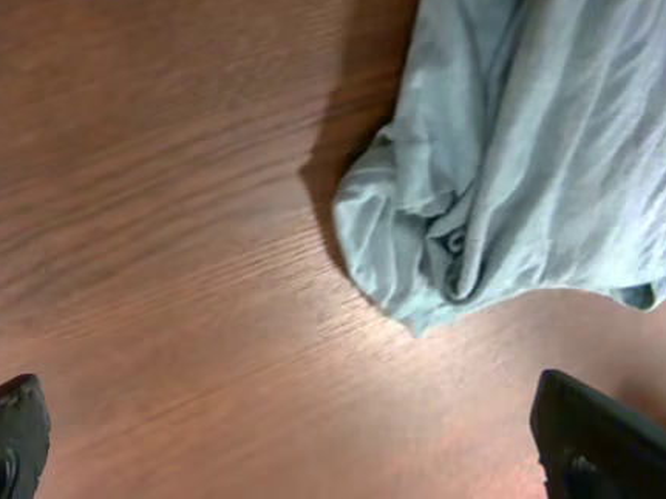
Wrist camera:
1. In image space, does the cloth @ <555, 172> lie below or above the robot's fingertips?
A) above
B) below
A
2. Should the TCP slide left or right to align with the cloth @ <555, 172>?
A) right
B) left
A
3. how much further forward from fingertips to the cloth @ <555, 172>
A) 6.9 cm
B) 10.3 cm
B
